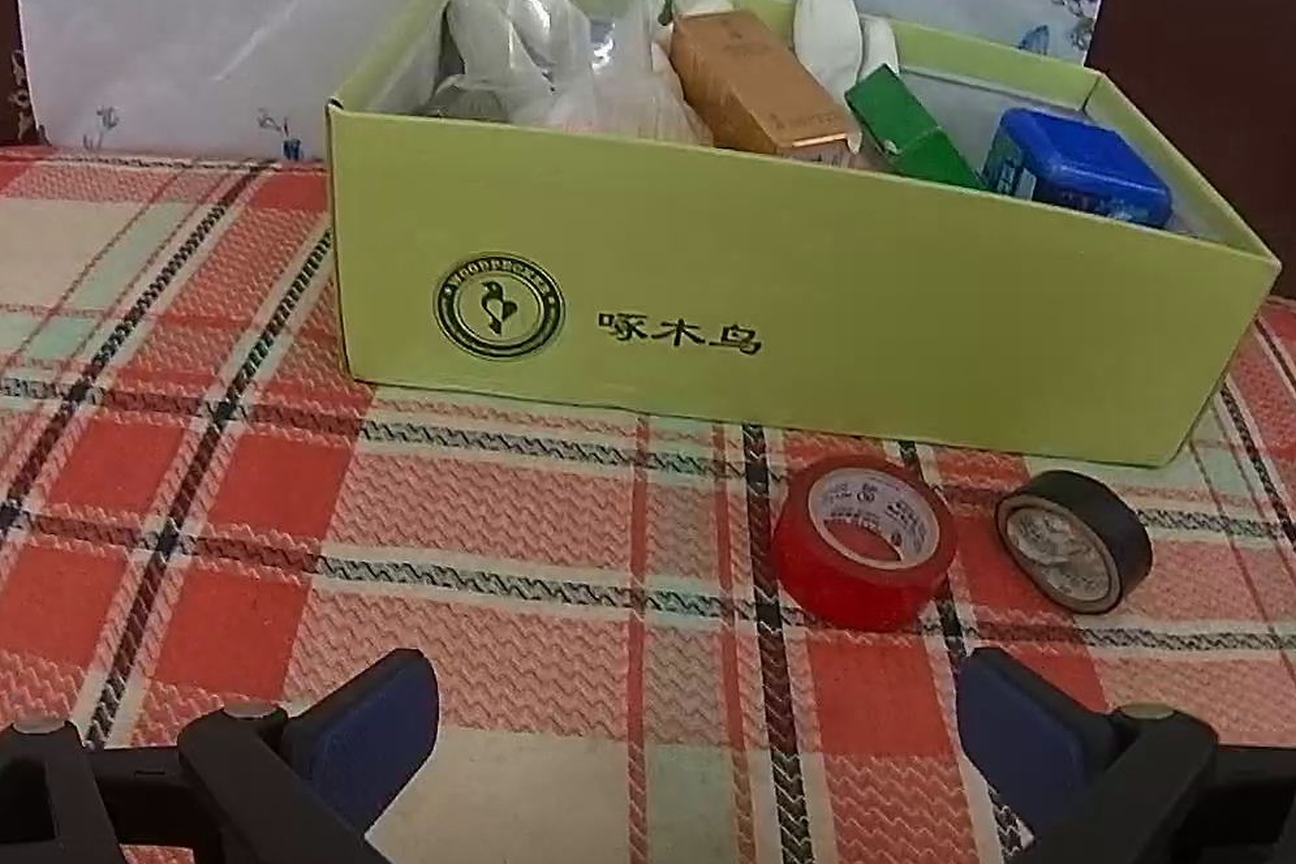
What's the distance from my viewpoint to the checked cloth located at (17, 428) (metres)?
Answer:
It's 0.232 m away.
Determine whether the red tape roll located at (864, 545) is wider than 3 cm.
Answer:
yes
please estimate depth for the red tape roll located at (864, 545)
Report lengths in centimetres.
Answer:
The depth is 23.9 cm.
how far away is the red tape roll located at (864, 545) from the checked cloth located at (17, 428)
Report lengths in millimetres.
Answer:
Roughly 242 mm in a straight line.
